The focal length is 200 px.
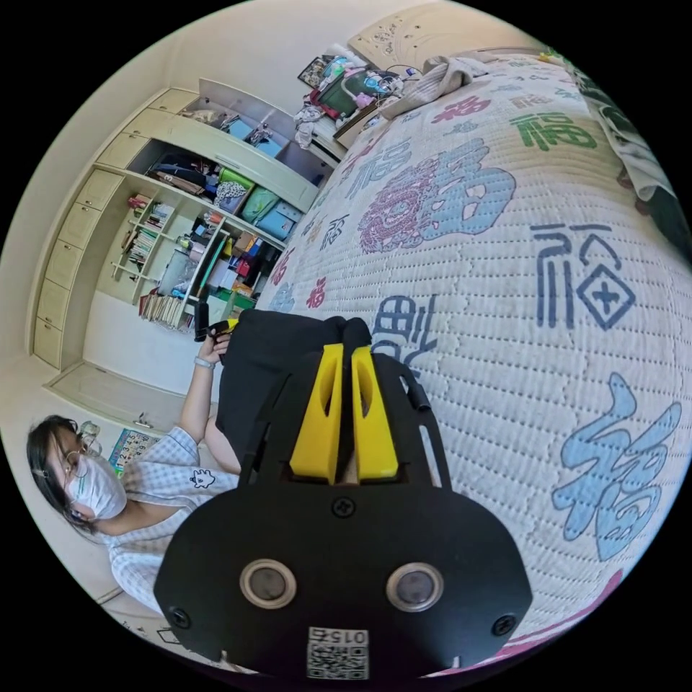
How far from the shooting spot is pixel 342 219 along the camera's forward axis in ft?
0.954

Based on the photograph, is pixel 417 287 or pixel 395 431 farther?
pixel 417 287

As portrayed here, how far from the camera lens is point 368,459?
61 mm

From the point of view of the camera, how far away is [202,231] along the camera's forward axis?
159.0cm

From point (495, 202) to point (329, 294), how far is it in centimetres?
20.5

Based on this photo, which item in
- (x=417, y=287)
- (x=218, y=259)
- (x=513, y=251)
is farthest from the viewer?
(x=218, y=259)

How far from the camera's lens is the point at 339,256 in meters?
0.259

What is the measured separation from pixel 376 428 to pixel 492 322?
0.091m

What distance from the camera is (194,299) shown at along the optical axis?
1.591 m

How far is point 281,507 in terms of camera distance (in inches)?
1.70

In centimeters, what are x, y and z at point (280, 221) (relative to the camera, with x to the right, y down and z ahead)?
(-73.9, -145.4, 193.5)

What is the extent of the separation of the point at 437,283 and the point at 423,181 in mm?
149

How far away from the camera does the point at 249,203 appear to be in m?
1.657

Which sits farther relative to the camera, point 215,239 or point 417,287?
point 215,239

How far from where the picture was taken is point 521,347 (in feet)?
0.271

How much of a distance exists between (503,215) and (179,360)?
2.890m

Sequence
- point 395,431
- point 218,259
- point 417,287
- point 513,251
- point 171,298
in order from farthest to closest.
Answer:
point 218,259 > point 171,298 > point 417,287 > point 513,251 > point 395,431

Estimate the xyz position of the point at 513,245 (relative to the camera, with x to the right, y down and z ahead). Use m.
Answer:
(0.107, -0.068, 0.092)

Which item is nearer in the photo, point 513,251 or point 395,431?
point 395,431

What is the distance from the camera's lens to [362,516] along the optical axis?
4.2 centimetres

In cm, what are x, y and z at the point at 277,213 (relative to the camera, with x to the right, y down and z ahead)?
(-77.1, -152.6, 187.2)

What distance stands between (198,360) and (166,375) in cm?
229.3

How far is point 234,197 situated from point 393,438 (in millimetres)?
2427
